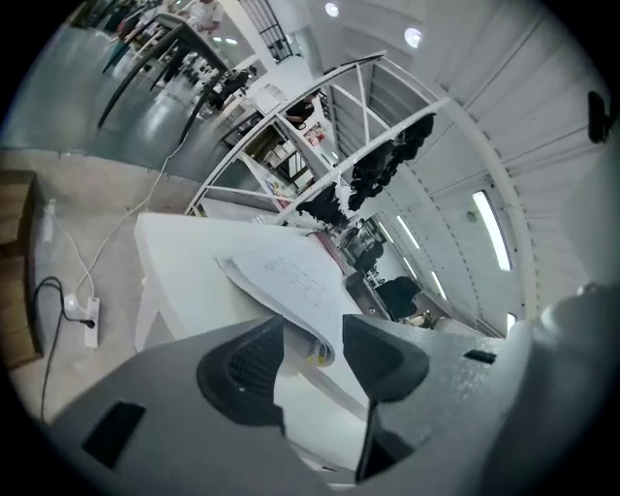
distance from camera to the surface at x=417, y=211? A rough figure will do.
=> 11 ft.
Could you figure out which of the surface at x=417, y=185 and the surface at x=410, y=141 is farther away?
=> The surface at x=417, y=185.
Next: depth of the surface at x=444, y=258 minus depth of the surface at x=209, y=232. A rough figure will do.
=> 10 ft.
Tell me the distance from the viewpoint to the surface at x=245, y=199. A rough figure will do.
=> 5 ft.
